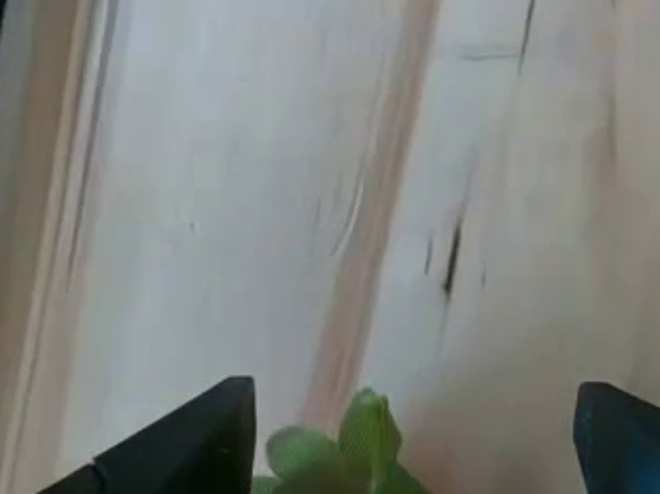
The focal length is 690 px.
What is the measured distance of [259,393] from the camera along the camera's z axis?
0.12 metres

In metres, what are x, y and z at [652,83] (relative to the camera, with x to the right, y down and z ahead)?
(0.051, -0.026, 0.108)

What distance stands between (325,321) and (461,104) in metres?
0.04

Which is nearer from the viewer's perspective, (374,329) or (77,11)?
(374,329)

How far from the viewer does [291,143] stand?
12.8cm

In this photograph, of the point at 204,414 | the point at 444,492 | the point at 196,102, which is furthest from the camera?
the point at 196,102

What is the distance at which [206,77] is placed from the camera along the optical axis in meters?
0.14

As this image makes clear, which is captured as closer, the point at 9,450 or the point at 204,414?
the point at 204,414

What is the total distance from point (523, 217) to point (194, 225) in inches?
2.40

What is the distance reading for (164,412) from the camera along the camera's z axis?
131mm

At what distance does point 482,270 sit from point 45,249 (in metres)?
0.09

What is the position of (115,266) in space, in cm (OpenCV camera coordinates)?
(-4.2, 0.4, 13.8)

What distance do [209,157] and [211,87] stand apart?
1.3cm

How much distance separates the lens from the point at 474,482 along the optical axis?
110 millimetres

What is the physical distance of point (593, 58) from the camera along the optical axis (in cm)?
11.1

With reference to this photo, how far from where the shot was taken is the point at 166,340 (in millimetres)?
133

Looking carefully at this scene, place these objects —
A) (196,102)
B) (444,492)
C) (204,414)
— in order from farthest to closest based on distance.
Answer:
(196,102) > (444,492) > (204,414)

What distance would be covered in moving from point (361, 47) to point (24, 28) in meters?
0.08

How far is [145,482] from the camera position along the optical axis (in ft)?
0.23

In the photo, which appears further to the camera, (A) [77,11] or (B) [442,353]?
(A) [77,11]

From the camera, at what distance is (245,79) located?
0.13m

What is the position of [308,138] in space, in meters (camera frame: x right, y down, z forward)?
(-0.004, -0.019, 0.127)
